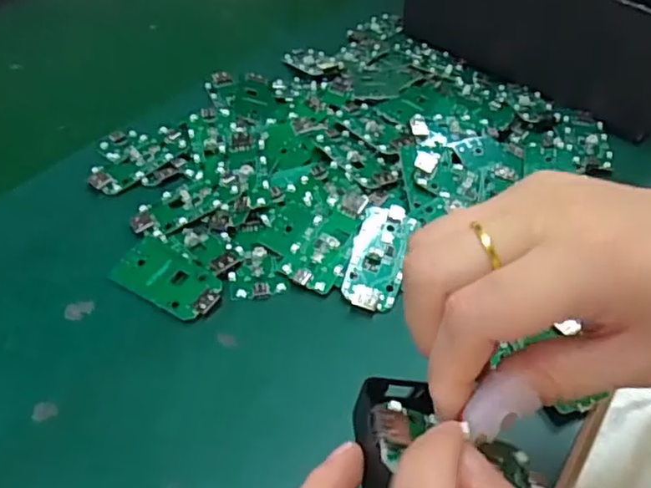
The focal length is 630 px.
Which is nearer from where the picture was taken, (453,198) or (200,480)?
(200,480)

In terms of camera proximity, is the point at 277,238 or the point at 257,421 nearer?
the point at 257,421

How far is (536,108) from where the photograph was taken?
0.467 m

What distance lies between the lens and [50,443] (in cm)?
28.0

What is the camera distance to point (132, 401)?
296 millimetres

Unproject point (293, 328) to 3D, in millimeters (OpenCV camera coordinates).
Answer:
(-16, 43, 322)

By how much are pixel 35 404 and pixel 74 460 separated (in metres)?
0.036

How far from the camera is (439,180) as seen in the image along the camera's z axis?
0.376 meters

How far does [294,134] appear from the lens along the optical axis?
42.4 centimetres

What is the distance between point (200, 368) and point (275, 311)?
4.8 cm

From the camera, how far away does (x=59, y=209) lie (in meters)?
0.381

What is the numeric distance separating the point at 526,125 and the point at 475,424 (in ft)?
1.035

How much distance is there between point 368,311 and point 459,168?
4.56 inches

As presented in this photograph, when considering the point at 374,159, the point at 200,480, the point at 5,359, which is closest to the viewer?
the point at 200,480

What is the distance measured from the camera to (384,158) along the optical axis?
0.402m

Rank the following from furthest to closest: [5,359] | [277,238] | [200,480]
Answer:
[277,238]
[5,359]
[200,480]

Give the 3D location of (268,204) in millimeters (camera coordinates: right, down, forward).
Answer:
(-33, -24, 376)

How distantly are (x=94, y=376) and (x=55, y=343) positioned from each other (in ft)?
0.100

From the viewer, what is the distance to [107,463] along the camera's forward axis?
0.273m

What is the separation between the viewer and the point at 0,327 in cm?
32.3

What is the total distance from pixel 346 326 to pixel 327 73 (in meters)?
0.234

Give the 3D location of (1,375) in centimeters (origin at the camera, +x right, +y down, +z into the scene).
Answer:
(-15.1, 6.2, 30.4)

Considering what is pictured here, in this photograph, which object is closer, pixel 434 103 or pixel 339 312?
pixel 339 312
